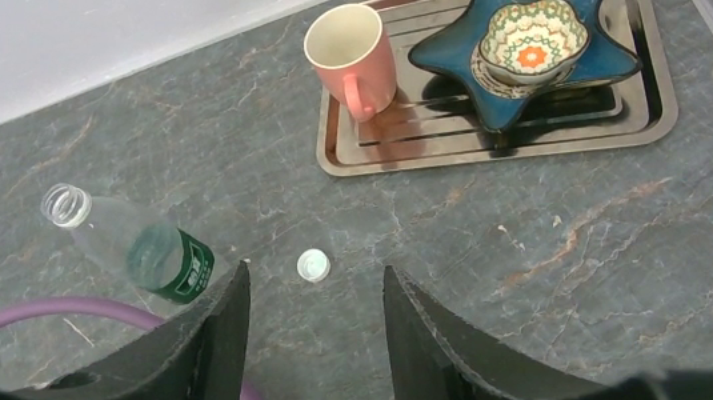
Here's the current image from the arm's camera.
The length of the pink mug is what, in millimetres? -> 116mm
Measured side to side, is the pink mug larger than 60mm? -> yes
Need depth of the bottle from the camera. Answer in millimetres. -> 419mm
